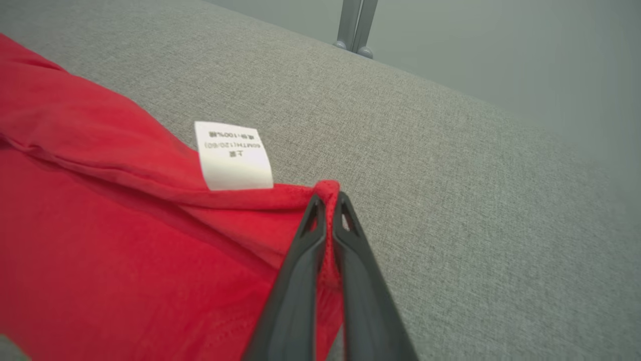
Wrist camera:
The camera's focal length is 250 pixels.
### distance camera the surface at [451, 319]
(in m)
0.133 m

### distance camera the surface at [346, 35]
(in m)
0.535 m

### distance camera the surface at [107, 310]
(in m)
0.110 m

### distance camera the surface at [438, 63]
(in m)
0.509 m

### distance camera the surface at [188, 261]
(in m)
0.127 m

